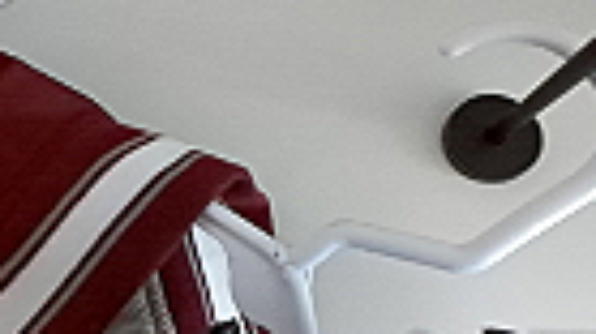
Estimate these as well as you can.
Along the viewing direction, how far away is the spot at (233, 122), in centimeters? 20.7
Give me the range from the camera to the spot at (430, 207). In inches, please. 7.7
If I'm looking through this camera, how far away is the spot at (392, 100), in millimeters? 204
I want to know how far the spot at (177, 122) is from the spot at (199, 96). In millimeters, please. 18
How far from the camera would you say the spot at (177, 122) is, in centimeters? 20.9
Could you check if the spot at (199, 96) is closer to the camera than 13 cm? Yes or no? No.
